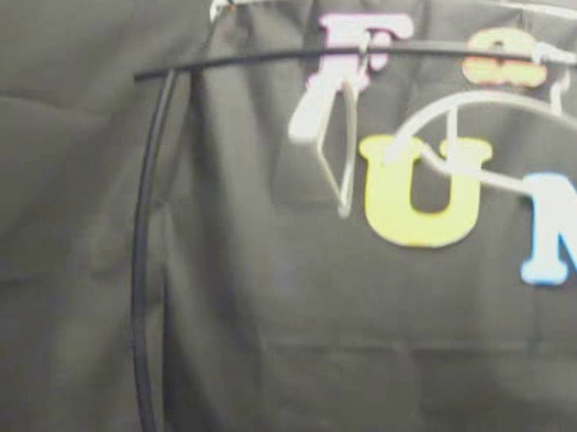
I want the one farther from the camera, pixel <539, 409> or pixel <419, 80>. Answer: pixel <419, 80>
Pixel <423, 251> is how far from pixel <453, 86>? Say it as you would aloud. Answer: forty-six centimetres
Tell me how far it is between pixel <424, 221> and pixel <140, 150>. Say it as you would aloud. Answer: sixty-nine centimetres
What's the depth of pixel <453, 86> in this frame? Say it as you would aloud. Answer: one hundred centimetres
